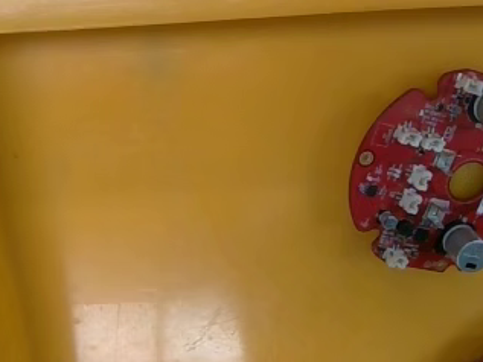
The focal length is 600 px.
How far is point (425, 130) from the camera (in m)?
0.244
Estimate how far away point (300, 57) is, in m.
0.247
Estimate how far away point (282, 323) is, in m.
0.289
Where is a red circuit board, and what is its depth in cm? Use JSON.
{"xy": [445, 133], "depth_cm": 24.7}
